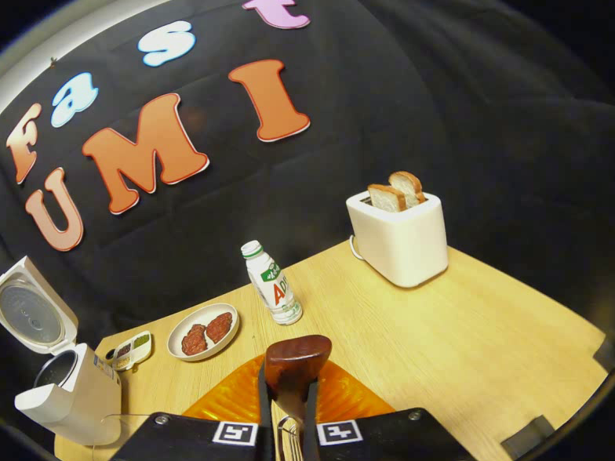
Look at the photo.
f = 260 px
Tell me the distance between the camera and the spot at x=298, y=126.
647 millimetres
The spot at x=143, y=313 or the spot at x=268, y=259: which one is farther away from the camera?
The spot at x=143, y=313
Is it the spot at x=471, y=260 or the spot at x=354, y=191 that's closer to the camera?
The spot at x=471, y=260
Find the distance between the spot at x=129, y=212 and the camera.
617 millimetres
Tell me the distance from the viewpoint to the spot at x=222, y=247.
709 millimetres
